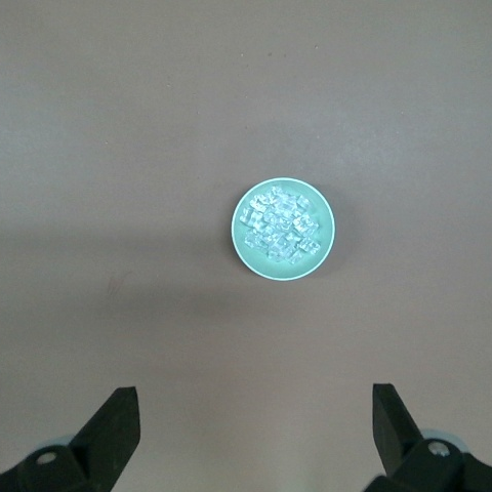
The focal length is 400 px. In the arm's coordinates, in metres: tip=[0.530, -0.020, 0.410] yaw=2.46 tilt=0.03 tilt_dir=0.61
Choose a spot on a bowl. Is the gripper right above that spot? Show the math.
Bowl: at (276, 271)
Going straight down, the gripper lands at: (273, 251)
Offset right in the image ≈ 0.004 m
Offset up in the image ≈ -0.027 m
Image right, in the arm's axes = (cos(yaw), sin(yaw)) = (cos(2.46), sin(2.46)) = (-0.777, 0.630)
Image up, in the arm's axes = (-sin(yaw), cos(yaw)) = (-0.630, -0.777)
Move = offset right × image right + offset up × image up = 0.004 × (-0.777, 0.630) + (-0.027) × (-0.630, -0.777) = (0.014, 0.023) m
New position = tip + move = (0.530, -0.020) + (0.014, 0.023) = (0.544, 0.003) m
Distance to move = √(0.014² + 0.023²) = 0.027 m
Lined up (within 0.02 m)? 0.027 ≥ 0.02, so no
